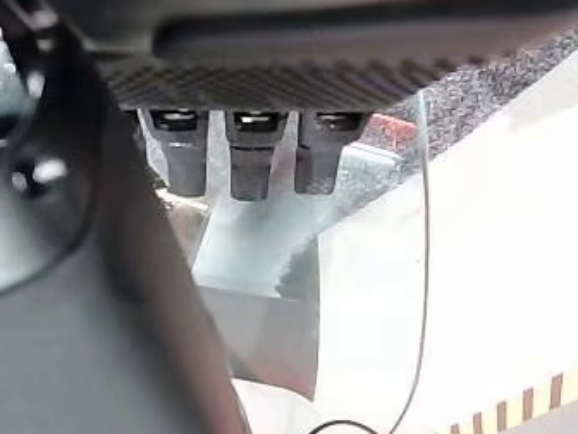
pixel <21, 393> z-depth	0.060m
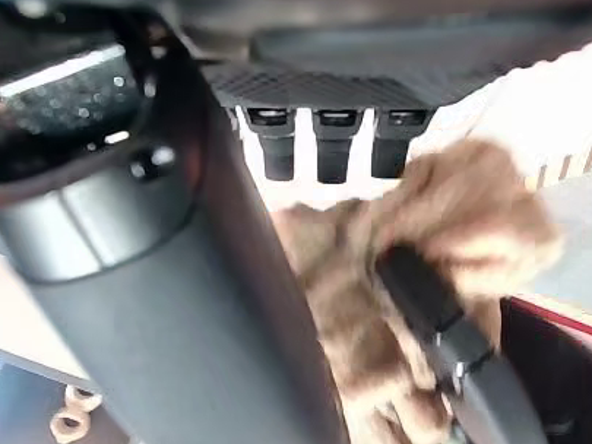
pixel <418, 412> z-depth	0.195m
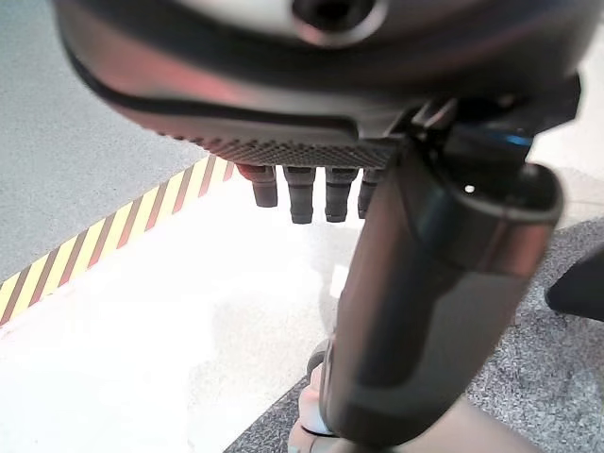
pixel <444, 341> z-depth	0.062m
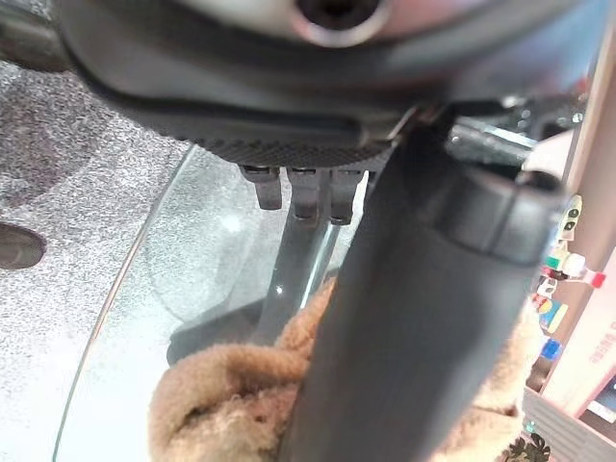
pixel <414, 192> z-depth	0.062m
